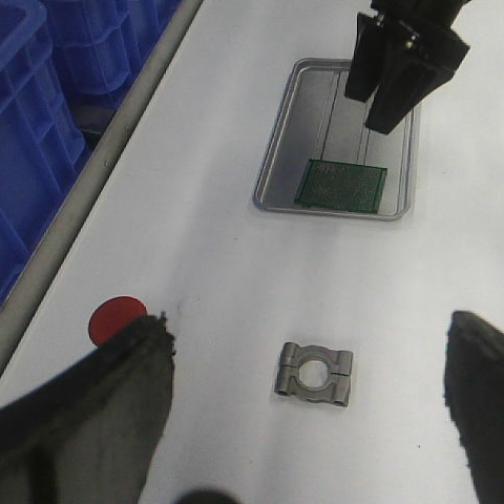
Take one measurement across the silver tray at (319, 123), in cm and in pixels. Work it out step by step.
Physical size ≈ 15.0 cm
Edges: (272, 132), (416, 144)
Apparent size = √((416 − 272)² + (144 − 132)²) = 144 px
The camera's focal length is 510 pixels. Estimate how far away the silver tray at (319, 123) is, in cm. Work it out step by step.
Depth = focal length × physical size / apparent size = 510 × 15.0 / 144 = 53.1 cm
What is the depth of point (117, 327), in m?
0.338
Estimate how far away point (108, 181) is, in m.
0.529
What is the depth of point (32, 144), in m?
0.416
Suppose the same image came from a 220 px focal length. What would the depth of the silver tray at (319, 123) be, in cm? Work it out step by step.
Depth = focal length × physical size / apparent size = 220 × 15.0 / 144 = 22.9 cm
